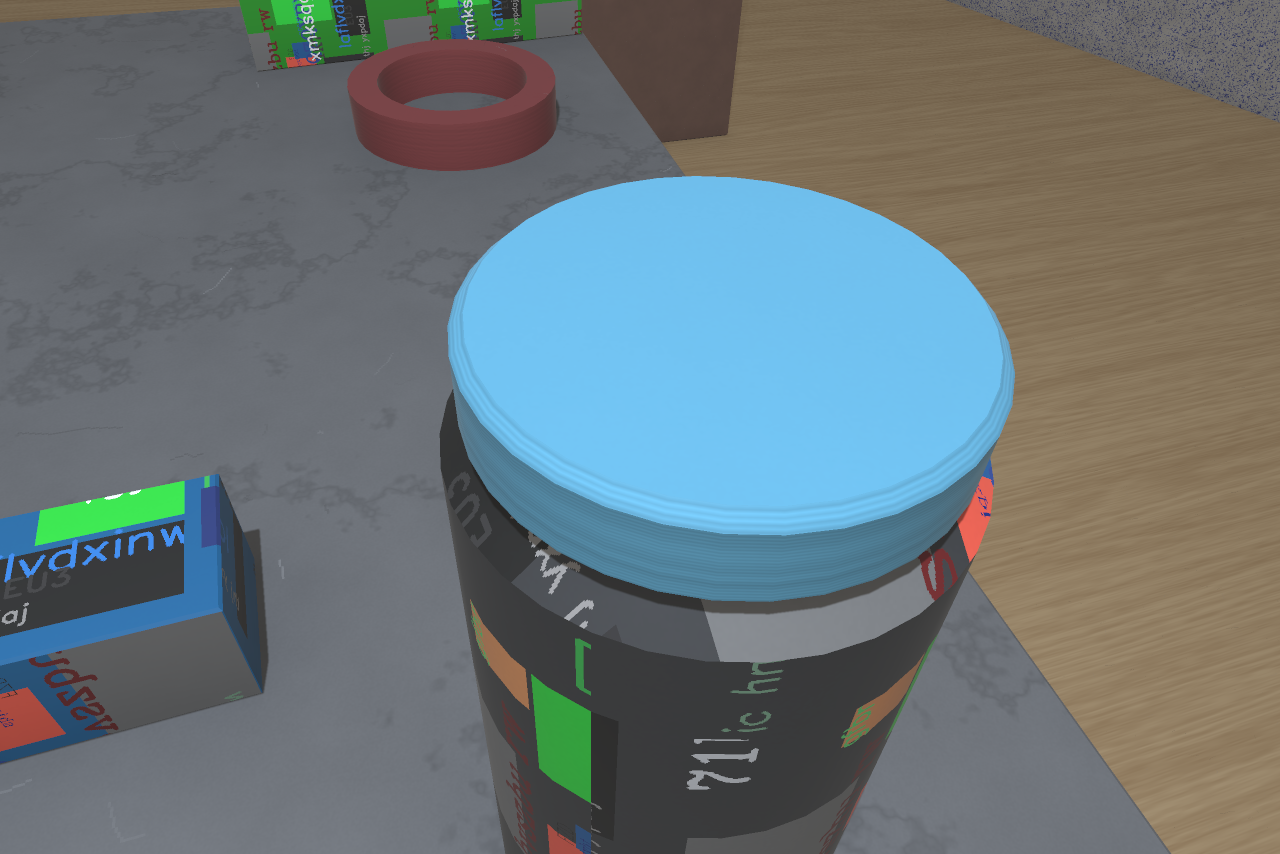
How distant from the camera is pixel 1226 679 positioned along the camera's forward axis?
1220 mm

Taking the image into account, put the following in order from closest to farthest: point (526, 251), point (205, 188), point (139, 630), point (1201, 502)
point (526, 251) < point (139, 630) < point (205, 188) < point (1201, 502)

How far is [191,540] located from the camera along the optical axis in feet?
0.737

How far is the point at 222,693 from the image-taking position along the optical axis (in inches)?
9.11

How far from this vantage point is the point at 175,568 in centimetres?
21.8

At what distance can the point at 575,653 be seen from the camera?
10.4 centimetres

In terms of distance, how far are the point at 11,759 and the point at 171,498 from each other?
0.072 metres

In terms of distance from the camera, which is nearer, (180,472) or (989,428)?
(989,428)

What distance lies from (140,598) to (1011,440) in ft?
5.023

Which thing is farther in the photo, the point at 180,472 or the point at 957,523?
the point at 180,472

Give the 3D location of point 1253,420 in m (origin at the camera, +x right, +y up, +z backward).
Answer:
(1.095, 0.012, -1.605)

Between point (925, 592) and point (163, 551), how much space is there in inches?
7.55

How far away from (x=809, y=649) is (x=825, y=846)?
0.248 feet

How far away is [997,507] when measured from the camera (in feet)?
4.693

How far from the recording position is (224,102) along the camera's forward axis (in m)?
0.486

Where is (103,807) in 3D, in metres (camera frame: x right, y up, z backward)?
(-0.128, -0.091, -0.215)

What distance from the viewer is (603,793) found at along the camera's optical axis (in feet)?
0.414
